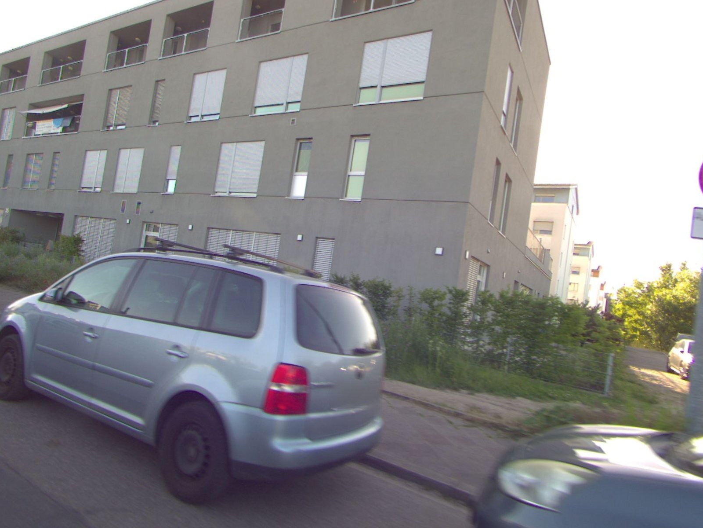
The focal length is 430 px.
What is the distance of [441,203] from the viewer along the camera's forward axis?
14733 mm

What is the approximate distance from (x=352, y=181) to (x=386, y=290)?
605 centimetres

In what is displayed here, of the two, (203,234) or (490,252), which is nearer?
(490,252)

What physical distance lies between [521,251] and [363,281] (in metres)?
13.4

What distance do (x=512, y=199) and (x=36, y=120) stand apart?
33.7 metres

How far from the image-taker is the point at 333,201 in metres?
17.0

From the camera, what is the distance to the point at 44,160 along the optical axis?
2935 centimetres

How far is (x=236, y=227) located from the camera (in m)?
19.5

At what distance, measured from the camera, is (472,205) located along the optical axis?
14594 millimetres

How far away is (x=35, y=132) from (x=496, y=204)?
31.8 meters

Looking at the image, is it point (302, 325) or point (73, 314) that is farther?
point (73, 314)

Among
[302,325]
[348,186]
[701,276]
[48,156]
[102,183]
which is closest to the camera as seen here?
[302,325]

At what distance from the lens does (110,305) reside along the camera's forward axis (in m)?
3.63

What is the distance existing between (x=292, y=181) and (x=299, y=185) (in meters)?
0.48

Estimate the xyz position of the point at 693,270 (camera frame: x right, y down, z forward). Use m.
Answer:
(29.91, 0.57, 38.33)

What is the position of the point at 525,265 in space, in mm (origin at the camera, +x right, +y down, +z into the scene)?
(9850, 93, 24678)

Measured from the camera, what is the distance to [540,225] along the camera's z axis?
44.4 metres

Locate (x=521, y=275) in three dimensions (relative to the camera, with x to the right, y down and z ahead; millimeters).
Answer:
(9255, 604, 23781)

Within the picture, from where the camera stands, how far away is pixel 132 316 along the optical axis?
138 inches

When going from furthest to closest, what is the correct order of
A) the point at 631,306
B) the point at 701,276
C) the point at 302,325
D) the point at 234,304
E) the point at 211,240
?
the point at 631,306 > the point at 701,276 > the point at 211,240 > the point at 234,304 > the point at 302,325

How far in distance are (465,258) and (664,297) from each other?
1445 inches

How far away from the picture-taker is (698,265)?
126 feet
